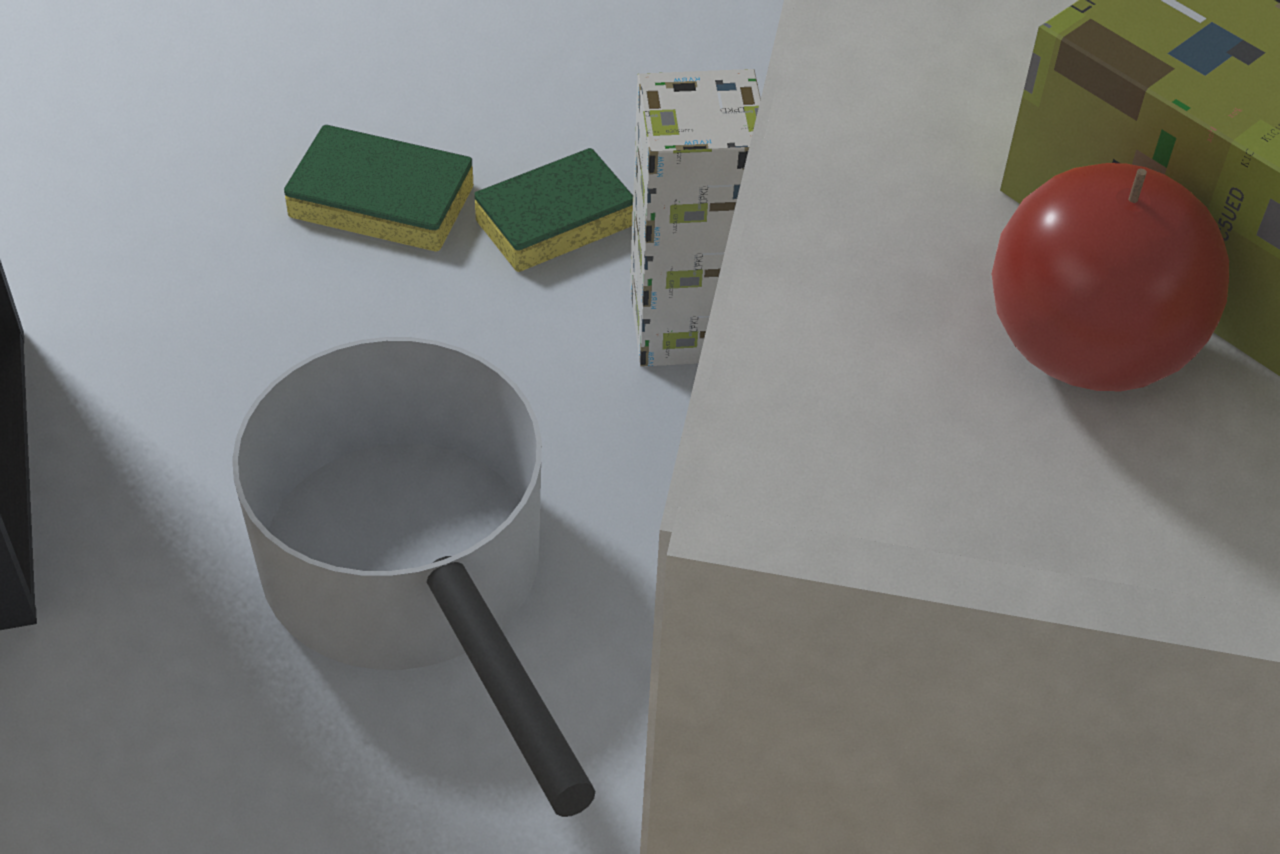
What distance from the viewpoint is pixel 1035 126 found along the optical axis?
0.57 m

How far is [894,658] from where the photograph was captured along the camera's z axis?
522 mm

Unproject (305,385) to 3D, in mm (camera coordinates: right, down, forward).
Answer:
(-194, -24, 1096)

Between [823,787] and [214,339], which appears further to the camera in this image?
[214,339]

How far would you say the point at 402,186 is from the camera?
128.0 centimetres

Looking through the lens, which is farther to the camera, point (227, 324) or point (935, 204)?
point (227, 324)

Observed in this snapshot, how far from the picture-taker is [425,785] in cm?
101.9

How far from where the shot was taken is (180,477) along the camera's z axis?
1.15m

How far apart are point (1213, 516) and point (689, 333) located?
0.69 m

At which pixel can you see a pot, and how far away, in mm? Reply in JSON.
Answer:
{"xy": [405, 498], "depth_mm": 1139}

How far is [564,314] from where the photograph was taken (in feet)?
4.08

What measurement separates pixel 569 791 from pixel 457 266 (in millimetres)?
486

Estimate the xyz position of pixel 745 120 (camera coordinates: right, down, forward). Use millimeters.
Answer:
(61, -177, 1095)

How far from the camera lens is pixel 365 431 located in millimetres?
1151

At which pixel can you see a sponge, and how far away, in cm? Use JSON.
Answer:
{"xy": [554, 209], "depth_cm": 127.0}

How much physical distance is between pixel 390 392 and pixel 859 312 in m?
0.60

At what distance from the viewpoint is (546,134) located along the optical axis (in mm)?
1358

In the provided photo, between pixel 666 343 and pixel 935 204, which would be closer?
pixel 935 204

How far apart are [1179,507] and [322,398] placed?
68.1cm
